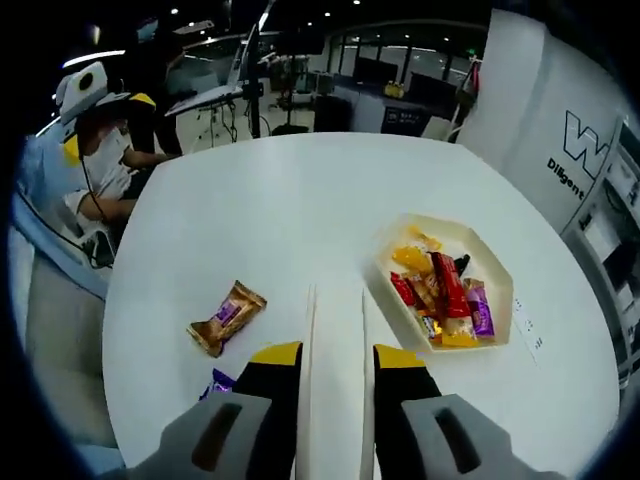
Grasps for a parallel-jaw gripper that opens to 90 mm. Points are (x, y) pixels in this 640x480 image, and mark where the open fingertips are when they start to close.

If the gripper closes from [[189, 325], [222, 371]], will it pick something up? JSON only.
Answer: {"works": false, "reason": "slips"}

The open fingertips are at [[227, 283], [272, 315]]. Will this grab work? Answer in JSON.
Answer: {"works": true}

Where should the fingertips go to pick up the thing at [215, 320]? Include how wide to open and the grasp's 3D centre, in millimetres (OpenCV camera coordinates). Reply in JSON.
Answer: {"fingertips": [[216, 308], [247, 337]], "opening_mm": 48, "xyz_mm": [-101, 73, 186]}

